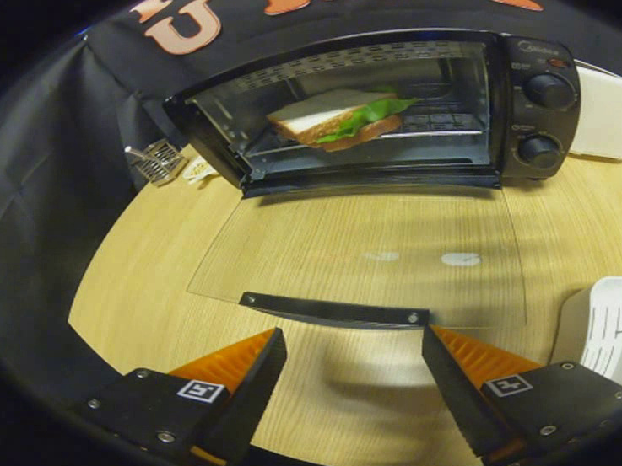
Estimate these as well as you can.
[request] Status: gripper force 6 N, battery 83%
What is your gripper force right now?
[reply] 6 N
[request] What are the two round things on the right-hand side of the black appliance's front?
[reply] Control knobs
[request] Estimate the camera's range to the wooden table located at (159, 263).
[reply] Maybe 382 mm.
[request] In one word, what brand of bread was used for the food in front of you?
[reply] Unknown
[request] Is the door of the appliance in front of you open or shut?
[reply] It's open.
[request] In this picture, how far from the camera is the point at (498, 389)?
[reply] 60 mm.
